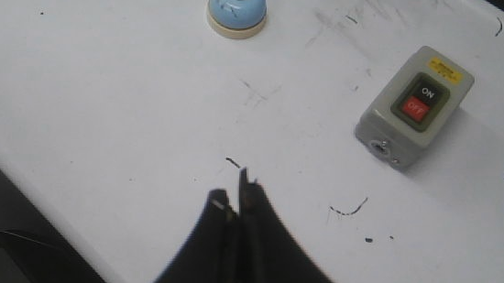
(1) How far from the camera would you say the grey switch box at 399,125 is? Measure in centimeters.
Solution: That's 37.1 cm.
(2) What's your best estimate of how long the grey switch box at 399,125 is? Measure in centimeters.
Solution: 10.7 cm or so.
